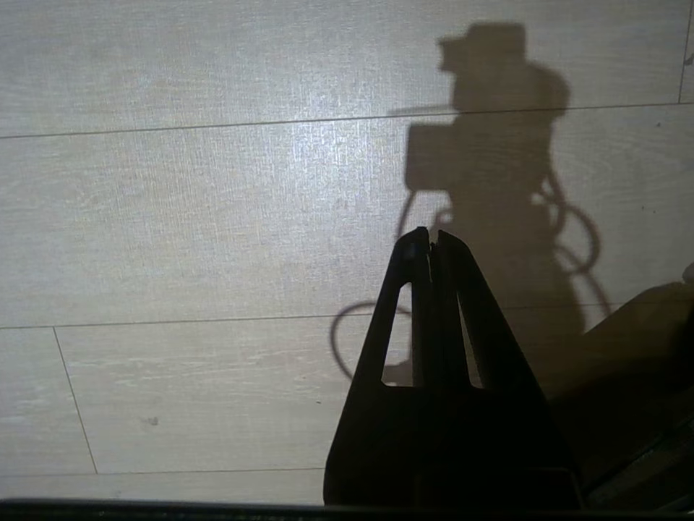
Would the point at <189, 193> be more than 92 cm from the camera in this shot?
No.
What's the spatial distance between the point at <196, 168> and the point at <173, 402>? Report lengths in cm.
27
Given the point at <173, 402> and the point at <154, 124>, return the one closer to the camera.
point at <154, 124>
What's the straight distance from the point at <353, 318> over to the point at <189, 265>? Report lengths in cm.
18
